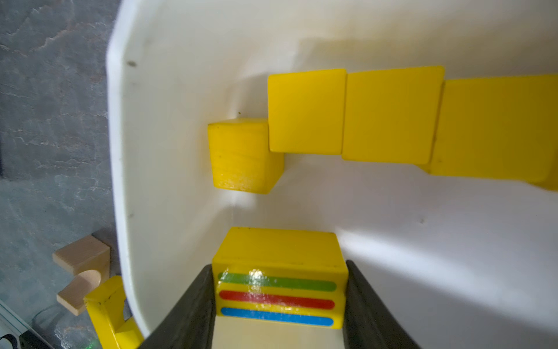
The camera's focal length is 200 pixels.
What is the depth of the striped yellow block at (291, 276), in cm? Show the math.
Real size ~ 5.5 cm
Edges: (212, 269), (346, 282)
Size in pixels = sqrt((346 - 212)**2 + (282 - 269)**2) = 135 px
Depth = focal length * real size / size in pixels = 200 * 5.5 / 135 = 8.1 cm
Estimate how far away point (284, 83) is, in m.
0.079
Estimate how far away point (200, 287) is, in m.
0.078
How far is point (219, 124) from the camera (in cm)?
9.0
